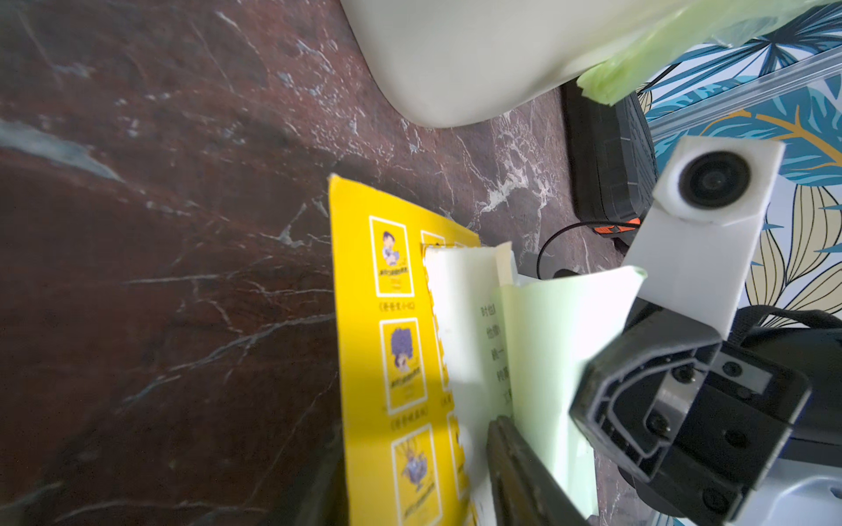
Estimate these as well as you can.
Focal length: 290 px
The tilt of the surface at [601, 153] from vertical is 3 deg.
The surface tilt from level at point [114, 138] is 0 deg.
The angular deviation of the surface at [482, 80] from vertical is 1 deg.
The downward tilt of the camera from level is 43 deg.
